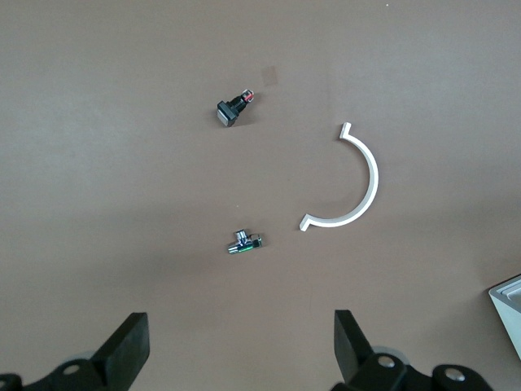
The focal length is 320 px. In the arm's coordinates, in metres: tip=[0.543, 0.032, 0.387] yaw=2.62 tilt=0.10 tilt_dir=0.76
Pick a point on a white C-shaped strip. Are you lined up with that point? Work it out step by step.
White C-shaped strip: pixel (310, 220)
Where the gripper would land: (263, 194)
Offset right in the picture ≈ 0.080 m
Offset up in the picture ≈ -0.045 m
Picture right, in the arm's axes = (cos(yaw), sin(yaw)) = (cos(2.62), sin(2.62)) = (-0.867, 0.498)
Picture up, in the arm's axes = (-sin(yaw), cos(yaw)) = (-0.498, -0.867)
Move = offset right × picture right + offset up × picture up = 0.080 × (-0.867, 0.498) + (-0.045) × (-0.498, -0.867) = (-0.047, 0.079) m
Goal = tip + move = (0.543, 0.032) + (-0.047, 0.079) = (0.496, 0.111) m
Length of the move = √((-0.047)² + 0.079²) = 0.092 m
Lined up (within 0.02 m)? 0.092 ≥ 0.02, so no
